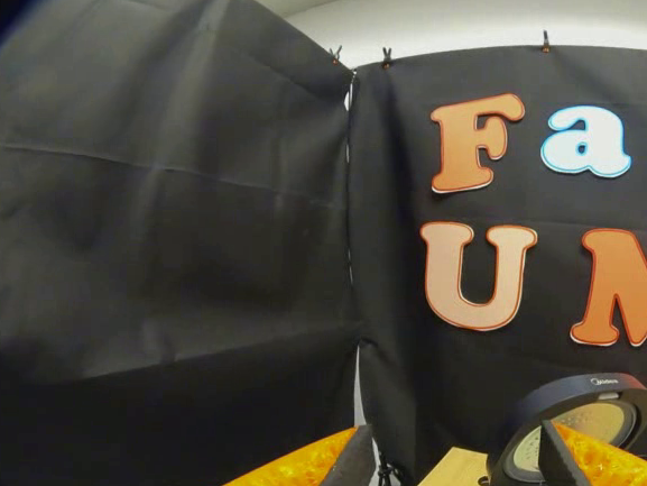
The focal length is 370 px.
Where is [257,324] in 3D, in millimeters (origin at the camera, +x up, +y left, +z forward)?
(-199, 157, 783)

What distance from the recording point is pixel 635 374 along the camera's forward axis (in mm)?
531

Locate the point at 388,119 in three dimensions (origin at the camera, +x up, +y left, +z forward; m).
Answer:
(0.457, -0.183, 1.095)

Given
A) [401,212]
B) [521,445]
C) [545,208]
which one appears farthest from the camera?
[401,212]

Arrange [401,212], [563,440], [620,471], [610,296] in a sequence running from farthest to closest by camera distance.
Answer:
[401,212] > [610,296] > [563,440] > [620,471]

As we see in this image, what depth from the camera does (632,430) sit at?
290mm

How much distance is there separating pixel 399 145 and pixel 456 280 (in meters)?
0.502

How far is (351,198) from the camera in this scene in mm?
1097

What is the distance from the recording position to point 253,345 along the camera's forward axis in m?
0.764

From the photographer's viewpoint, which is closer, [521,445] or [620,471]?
[620,471]

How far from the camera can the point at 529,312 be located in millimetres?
738

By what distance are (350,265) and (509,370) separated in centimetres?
57.4

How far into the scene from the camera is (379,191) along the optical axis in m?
1.063

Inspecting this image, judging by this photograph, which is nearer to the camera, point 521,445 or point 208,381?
point 521,445

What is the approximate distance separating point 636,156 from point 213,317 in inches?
41.41

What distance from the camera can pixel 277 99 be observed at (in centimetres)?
89.1

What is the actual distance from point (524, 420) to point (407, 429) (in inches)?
32.99

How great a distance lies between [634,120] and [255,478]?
1.040 meters

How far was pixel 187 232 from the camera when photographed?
0.677 meters

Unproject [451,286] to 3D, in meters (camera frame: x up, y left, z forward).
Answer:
(-0.131, -0.335, 0.893)

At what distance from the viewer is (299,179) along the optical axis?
946 millimetres

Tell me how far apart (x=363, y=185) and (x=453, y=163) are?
286mm

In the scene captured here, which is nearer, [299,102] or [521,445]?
[521,445]
